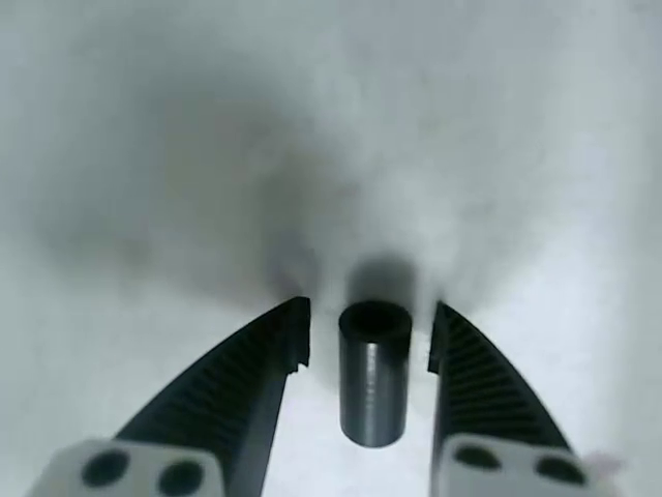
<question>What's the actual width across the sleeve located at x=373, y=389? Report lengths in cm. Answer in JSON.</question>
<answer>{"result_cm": 2}</answer>
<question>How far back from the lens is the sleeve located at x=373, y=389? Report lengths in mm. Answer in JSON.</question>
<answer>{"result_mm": 129}</answer>
